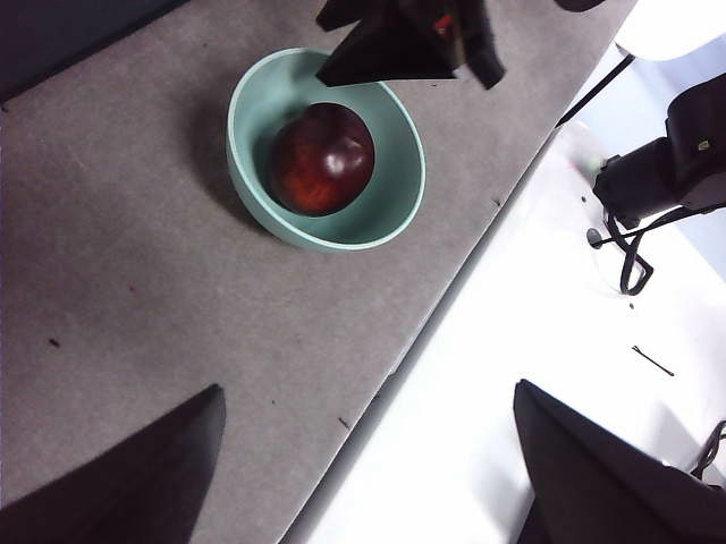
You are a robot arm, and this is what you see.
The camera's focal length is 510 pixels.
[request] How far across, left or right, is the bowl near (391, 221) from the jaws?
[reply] 1.1 cm to the right
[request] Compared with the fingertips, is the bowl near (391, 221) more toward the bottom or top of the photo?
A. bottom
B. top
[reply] B
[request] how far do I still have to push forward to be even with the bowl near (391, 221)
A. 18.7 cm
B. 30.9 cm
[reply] A
